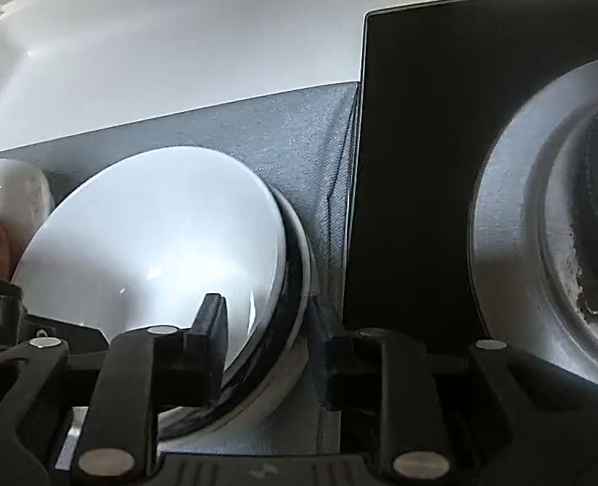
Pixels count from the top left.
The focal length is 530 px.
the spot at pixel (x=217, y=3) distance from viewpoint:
15.0 in.
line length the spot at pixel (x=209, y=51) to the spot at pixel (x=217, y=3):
2.5 in.
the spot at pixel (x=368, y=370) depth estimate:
3.9 in.
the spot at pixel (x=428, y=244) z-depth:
8.6 in.
